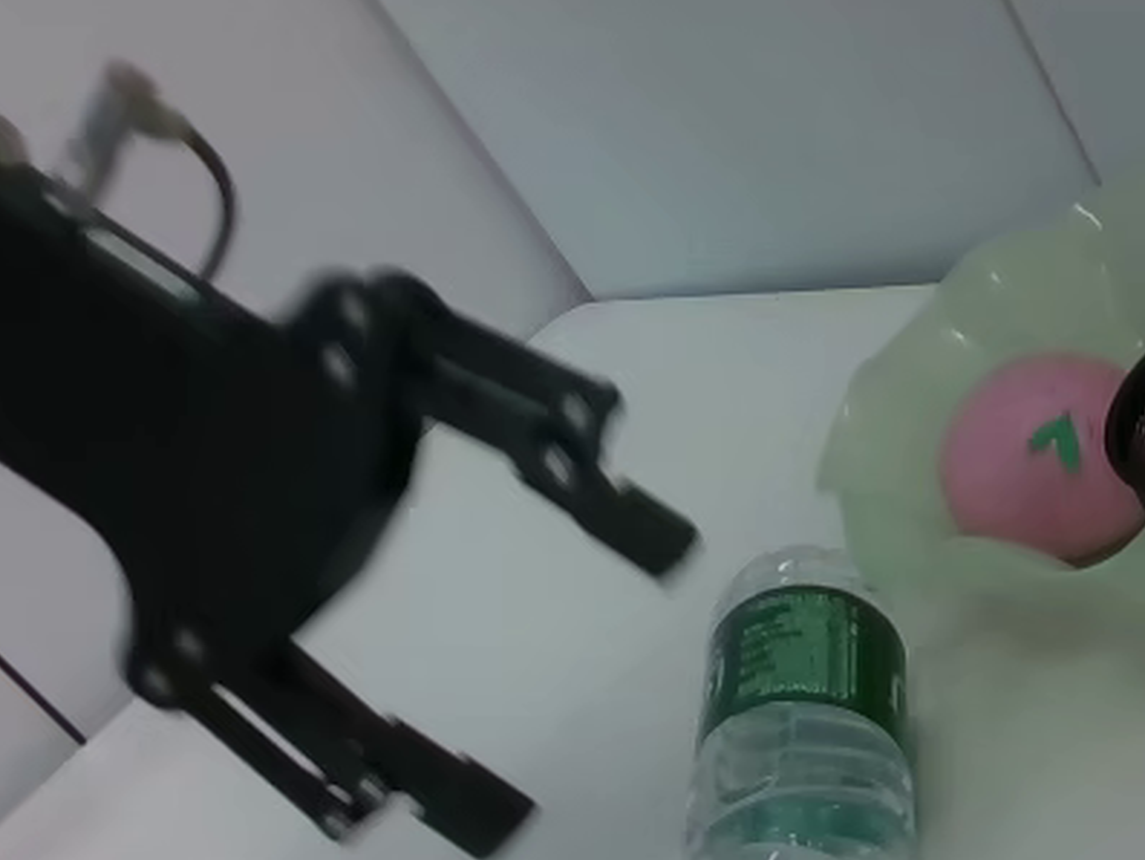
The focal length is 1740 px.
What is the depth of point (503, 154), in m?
0.943
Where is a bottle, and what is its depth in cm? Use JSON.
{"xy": [800, 792], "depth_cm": 43.9}
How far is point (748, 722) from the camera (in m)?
0.458
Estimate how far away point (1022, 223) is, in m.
0.710
